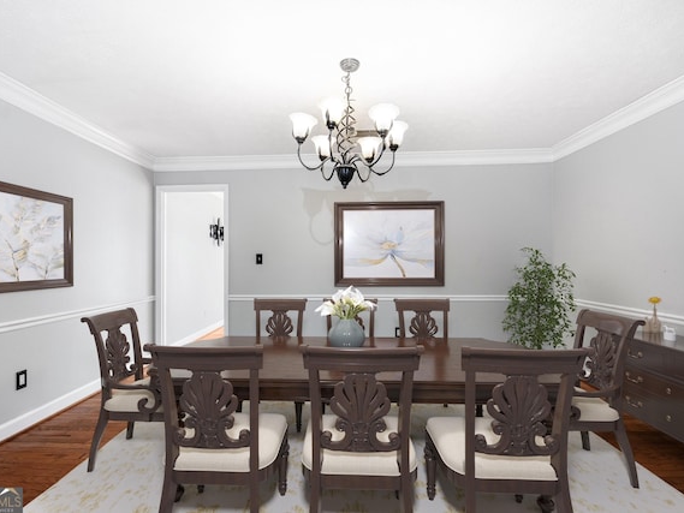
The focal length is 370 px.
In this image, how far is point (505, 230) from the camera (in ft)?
14.4

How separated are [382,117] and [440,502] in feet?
7.05

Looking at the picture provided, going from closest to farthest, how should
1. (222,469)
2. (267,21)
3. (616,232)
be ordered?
(222,469) → (267,21) → (616,232)

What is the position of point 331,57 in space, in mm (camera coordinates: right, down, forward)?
(-68, -1214, 2269)

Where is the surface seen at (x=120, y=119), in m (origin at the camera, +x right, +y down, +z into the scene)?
(-1.97, -1.22, 3.25)

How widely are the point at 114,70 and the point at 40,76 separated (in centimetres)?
57

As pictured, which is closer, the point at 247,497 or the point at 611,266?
the point at 247,497

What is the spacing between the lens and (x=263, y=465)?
1.66 metres

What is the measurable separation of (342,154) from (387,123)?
45 centimetres

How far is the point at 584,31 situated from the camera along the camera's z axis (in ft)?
6.77

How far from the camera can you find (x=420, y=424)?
291cm

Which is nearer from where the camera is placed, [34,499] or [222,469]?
[222,469]

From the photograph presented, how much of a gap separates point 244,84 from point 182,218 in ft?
10.1

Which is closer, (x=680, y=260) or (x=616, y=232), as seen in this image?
(x=680, y=260)

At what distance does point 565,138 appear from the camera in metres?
3.92

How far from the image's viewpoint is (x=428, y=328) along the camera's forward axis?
3018 millimetres

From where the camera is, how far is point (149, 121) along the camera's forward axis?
3318mm

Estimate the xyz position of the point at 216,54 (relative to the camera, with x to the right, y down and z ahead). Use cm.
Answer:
(-76, -122, 223)

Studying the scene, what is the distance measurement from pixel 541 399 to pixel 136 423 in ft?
9.43

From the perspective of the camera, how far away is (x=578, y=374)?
149 cm

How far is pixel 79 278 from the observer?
3317mm

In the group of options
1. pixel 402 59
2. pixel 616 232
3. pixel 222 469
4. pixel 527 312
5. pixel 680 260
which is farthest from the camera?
pixel 527 312

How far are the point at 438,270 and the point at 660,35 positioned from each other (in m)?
2.73
